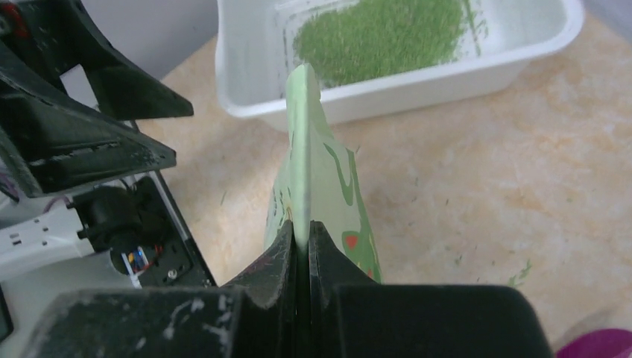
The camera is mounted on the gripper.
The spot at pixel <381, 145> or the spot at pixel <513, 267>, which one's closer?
the spot at pixel <513, 267>
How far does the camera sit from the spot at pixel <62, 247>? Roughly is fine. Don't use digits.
forty-one centimetres
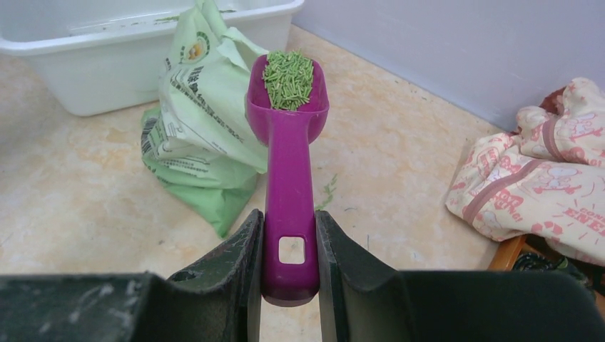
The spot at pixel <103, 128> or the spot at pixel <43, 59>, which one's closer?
the spot at pixel <43, 59>
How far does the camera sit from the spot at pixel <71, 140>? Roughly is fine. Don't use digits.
forty-six centimetres
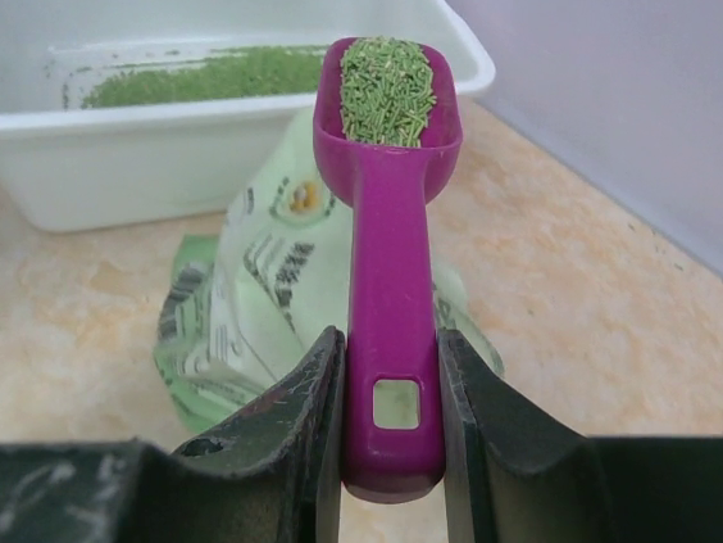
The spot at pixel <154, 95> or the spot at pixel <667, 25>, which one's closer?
the spot at pixel <667, 25>
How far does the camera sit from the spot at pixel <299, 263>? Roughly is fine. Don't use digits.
twenty-nine centimetres
